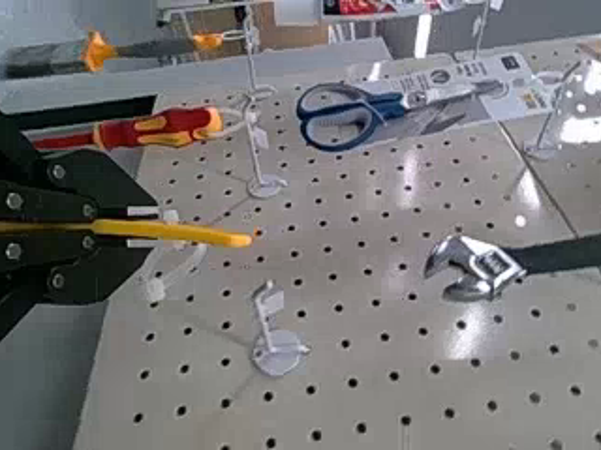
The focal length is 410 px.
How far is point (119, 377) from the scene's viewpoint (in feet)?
0.962

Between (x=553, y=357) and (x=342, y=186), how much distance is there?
225 millimetres

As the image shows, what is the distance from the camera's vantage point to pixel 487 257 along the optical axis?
22.2 cm

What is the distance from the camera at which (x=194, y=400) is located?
0.277 metres

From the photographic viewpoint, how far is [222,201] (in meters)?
0.399

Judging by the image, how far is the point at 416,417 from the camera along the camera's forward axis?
254 mm

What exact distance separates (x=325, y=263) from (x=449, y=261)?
0.423 ft

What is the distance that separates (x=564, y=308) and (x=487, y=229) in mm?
87

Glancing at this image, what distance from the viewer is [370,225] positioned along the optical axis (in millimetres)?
360

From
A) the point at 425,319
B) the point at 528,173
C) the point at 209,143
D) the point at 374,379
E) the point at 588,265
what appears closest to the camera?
the point at 588,265

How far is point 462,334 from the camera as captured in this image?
0.286 meters

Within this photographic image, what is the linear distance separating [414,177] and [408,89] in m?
0.089

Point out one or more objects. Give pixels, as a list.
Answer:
- yellow handle [158, 231]

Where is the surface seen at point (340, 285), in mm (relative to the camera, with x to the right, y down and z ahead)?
(33, 49, 323)

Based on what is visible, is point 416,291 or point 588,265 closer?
point 588,265

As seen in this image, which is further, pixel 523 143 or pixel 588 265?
pixel 523 143

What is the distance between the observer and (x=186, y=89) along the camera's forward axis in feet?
1.800

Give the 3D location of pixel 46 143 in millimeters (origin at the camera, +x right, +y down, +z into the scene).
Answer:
(-203, -66, 335)
